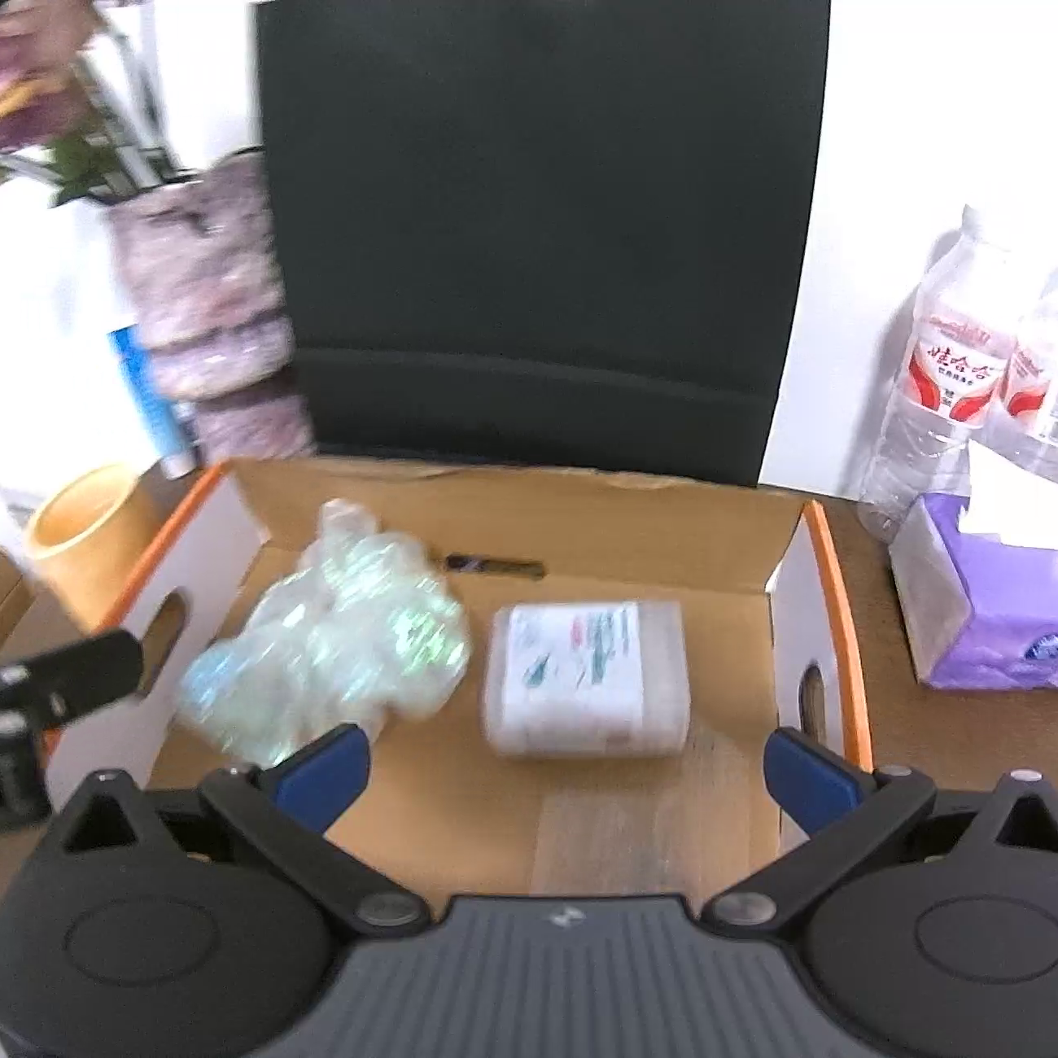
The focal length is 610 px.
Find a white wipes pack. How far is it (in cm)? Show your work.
Pixel: (589, 680)
Edges: (483, 682), (688, 678)
Size in the image = √((688 − 483)² + (682 − 678)²) = 205 px
Actual size ≈ 8.5 cm
Distance from the camera = focal length × actual size ÷ size in the image = 610 × 8.5 ÷ 205 = 25.3 cm
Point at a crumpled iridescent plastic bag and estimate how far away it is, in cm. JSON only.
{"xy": [333, 644], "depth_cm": 25.6}
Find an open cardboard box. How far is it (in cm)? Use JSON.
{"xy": [821, 587], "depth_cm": 25.4}
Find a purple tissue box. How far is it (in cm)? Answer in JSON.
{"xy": [1016, 603], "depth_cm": 24.3}
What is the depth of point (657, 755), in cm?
25.4
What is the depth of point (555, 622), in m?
0.266
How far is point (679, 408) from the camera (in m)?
0.265
